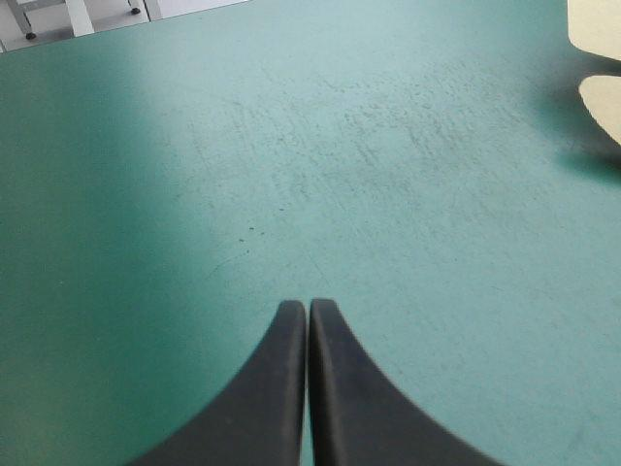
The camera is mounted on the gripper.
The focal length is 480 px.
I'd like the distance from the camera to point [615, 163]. 405 mm
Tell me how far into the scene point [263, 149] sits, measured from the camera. 448 mm
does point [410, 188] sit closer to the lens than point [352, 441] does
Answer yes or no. No
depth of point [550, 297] 317 mm
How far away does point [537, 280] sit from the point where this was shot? 328 mm
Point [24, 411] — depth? 285 mm
